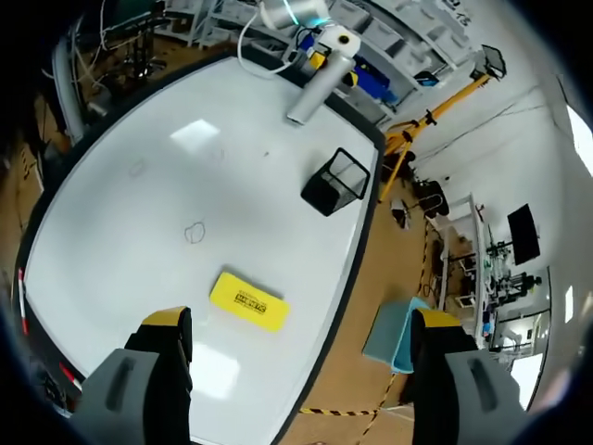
Could you check if the eraser at (248, 300) is closer to the camera than 50 cm?
(a) No
(b) Yes
Answer: b
does pixel (389, 146) sit closer to the lens than pixel (433, 87) does
(a) Yes
(b) No
Answer: b
58 cm: is pixel (231, 340) farther than that from the camera?
(a) No
(b) Yes
Answer: a
Estimate depth: pixel (416, 291).
(a) 168.0 cm
(b) 78.0 cm
Answer: a
I need to know which is nearer the camera, pixel (175, 245) or pixel (359, 319).
(a) pixel (359, 319)
(b) pixel (175, 245)
Answer: b
Calculate the distance from the eraser at (248, 300) to pixel (433, 87).
(a) 195.8 cm
(b) 384.8 cm
Answer: a
